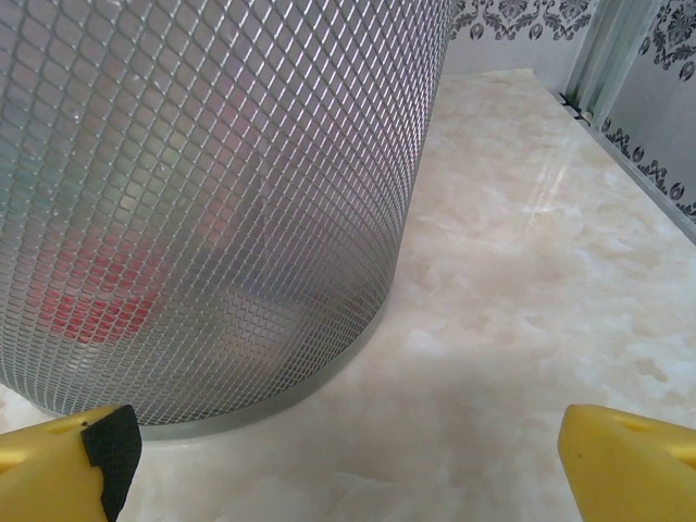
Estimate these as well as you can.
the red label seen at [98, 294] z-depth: 4.1 inches.
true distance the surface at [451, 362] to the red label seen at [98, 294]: 6.1 inches.
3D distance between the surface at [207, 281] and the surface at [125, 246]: 0.9 inches.
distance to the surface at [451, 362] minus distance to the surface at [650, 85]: -7.3 inches.
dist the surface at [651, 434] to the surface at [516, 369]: 5.2 inches.
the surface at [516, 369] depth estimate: 8.0 inches.
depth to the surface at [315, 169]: 4.1 inches.
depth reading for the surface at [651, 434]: 2.9 inches.
